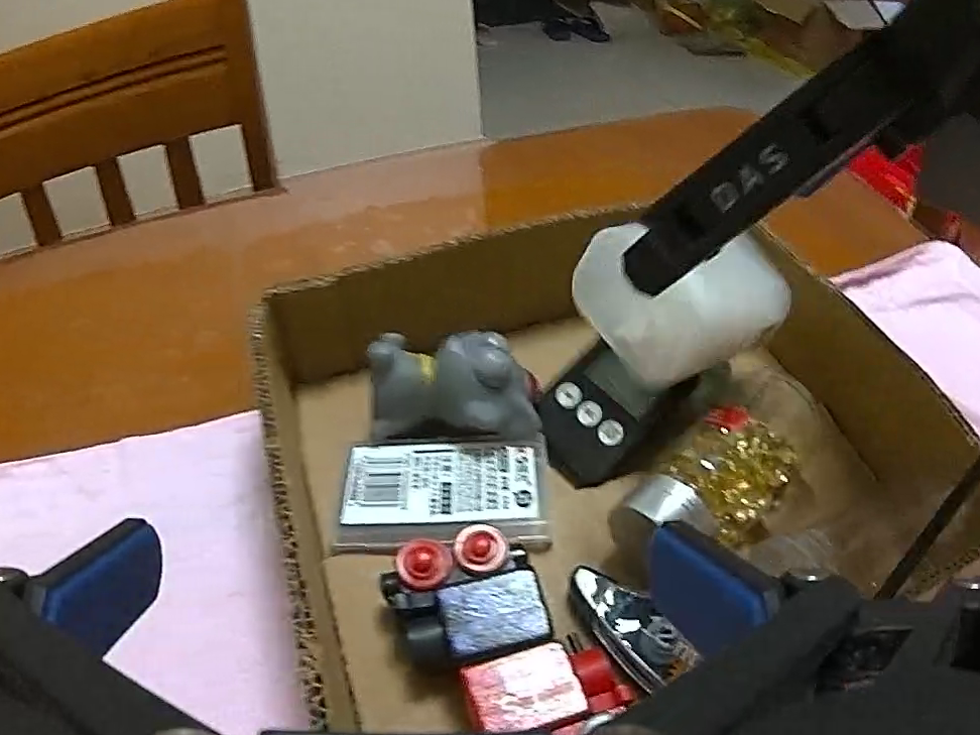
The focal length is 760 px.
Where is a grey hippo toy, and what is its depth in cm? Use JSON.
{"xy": [472, 387], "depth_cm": 31.6}
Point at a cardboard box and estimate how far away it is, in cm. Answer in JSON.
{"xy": [505, 283], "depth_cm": 38.5}
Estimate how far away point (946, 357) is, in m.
0.355
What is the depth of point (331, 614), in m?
0.269
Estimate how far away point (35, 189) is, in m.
0.748
